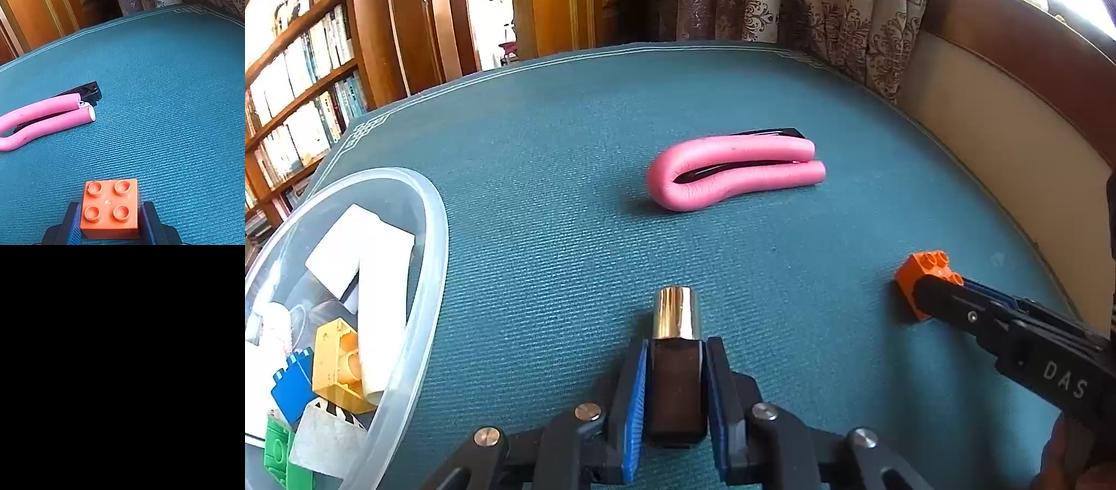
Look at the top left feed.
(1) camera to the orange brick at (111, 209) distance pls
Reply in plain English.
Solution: Along the camera's viewing axis, the orange brick at (111, 209) is 11.4 cm out.
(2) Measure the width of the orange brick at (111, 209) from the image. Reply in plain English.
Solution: The orange brick at (111, 209) has a width of 3.0 cm.
